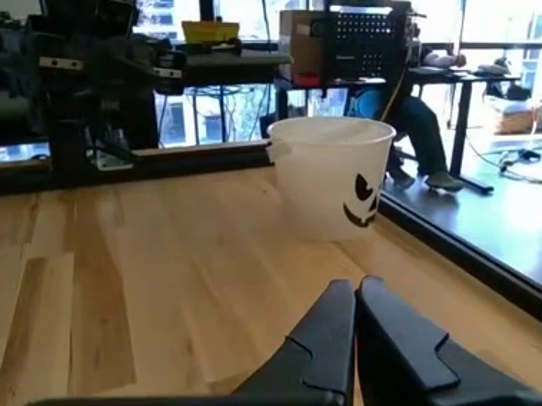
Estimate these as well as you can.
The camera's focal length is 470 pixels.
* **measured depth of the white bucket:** 47.6 centimetres
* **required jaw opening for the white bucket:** 11.6 centimetres
